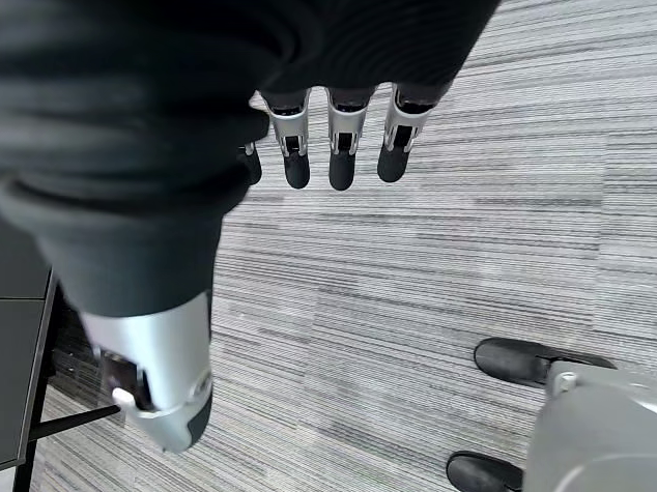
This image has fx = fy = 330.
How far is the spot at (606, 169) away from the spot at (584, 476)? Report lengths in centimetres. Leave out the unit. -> 48.2
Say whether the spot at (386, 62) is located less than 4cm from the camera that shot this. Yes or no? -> No
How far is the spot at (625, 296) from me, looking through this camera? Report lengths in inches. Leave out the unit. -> 19.1
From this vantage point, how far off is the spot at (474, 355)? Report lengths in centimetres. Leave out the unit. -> 54.0
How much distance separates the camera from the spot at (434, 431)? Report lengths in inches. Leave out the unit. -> 21.7
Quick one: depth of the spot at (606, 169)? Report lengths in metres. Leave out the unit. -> 0.520
